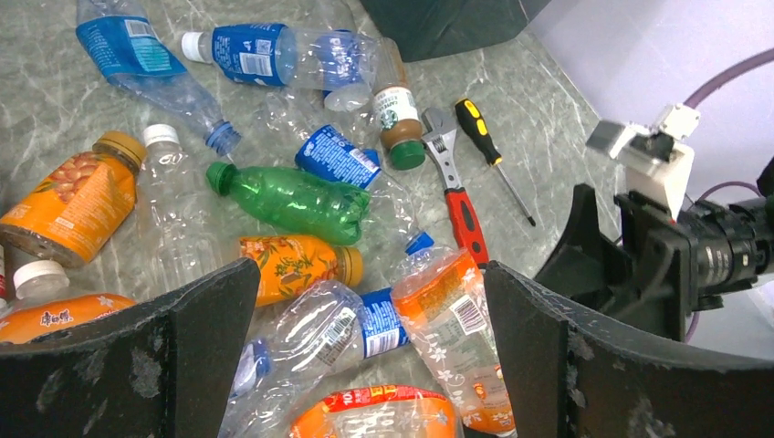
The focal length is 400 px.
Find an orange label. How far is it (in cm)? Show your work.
Position in the image: (76, 207)
Endpoints: (47, 237), (112, 157)
Span in pixels = √((112 − 47)² + (237 − 157)²) = 103 px
True span ≈ 8.0 cm
Depth = focal length × true span ÷ span in pixels = 400 × 8.0 ÷ 103 = 31.1 cm
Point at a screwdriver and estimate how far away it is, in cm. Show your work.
Position in the image: (468, 114)
Endpoints: (459, 101), (536, 224)
Span in pixels = √((536 − 459)² + (224 − 101)²) = 145 px
True span ≈ 19.9 cm
Depth = focal length × true span ÷ span in pixels = 400 × 19.9 ÷ 145 = 54.9 cm
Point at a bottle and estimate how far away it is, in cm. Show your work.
Position in the image: (305, 204)
Endpoints: (206, 175), (360, 220)
Span in pixels = √((360 − 206)² + (220 − 175)²) = 160 px
True span ≈ 15.7 cm
Depth = focal length × true span ÷ span in pixels = 400 × 15.7 ÷ 160 = 39.2 cm
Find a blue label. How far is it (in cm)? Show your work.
Position in the image: (329, 157)
Endpoints: (307, 139), (364, 188)
Span in pixels = √((364 − 307)² + (188 − 139)²) = 75 px
True span ≈ 7.6 cm
Depth = focal length × true span ÷ span in pixels = 400 × 7.6 ÷ 75 = 40.5 cm
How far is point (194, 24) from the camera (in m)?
0.467
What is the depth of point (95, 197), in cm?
31.0
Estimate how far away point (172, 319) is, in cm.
9.0
